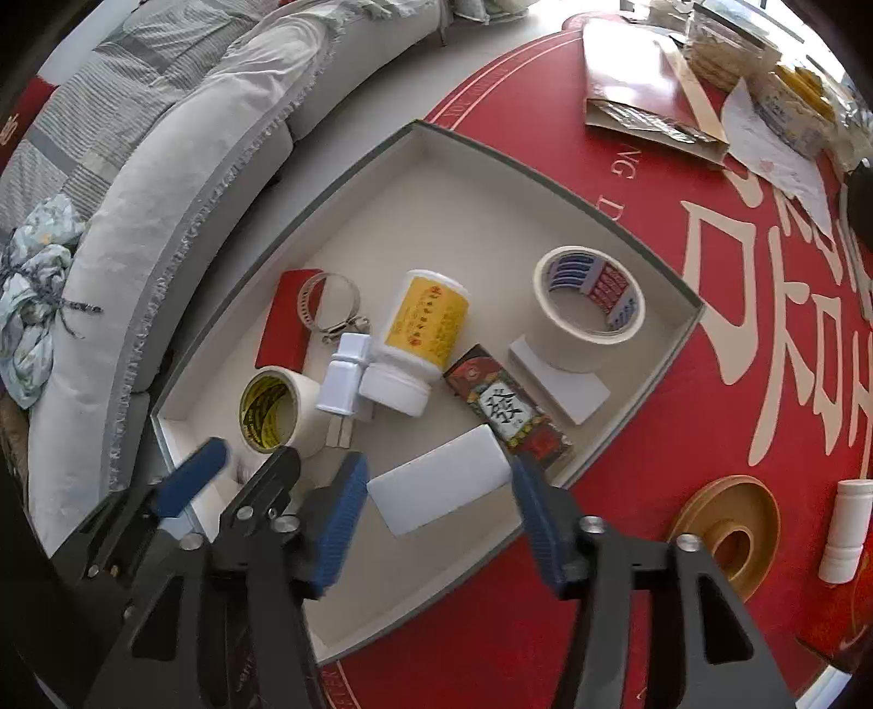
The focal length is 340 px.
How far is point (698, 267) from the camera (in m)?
0.16
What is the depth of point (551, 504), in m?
0.09
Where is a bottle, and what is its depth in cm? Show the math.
Position in the image: (413, 343)
Endpoints: (386, 406), (441, 274)
Size in the image = √((441 − 386)² + (406 − 274)²) = 143 px
True size ≈ 6.3 cm
Distance = focal length × true size ÷ size in the image = 340 × 6.3 ÷ 143 = 15.0 cm
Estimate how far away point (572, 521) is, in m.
0.08
